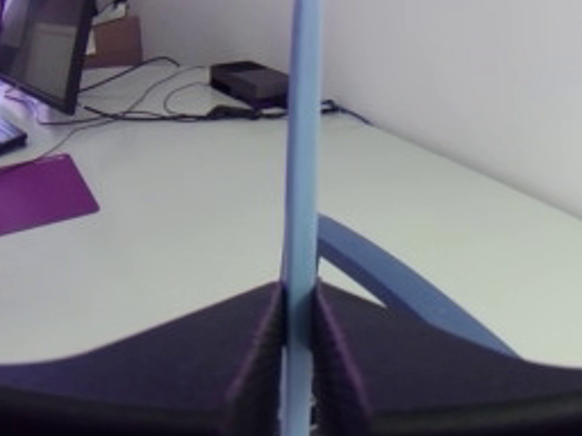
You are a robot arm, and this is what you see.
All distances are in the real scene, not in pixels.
The distance from the spot at pixel (51, 126) to the spot at pixel (562, 432) is 1.09 meters.
Relative to the camera, the spot at pixel (562, 432) sits at a depth of 0.04 meters.
The z-distance from the camera to the spot at pixel (271, 48) is 1.27 meters.
The spot at pixel (187, 42) and the spot at pixel (503, 60) differ in depth, and the closer of them is the spot at pixel (503, 60).
The camera is separated from the spot at pixel (51, 126) by 0.98 meters.
When the spot at pixel (167, 10) and the spot at pixel (560, 19) are compared by distance to the camera, the closer is the spot at pixel (560, 19).
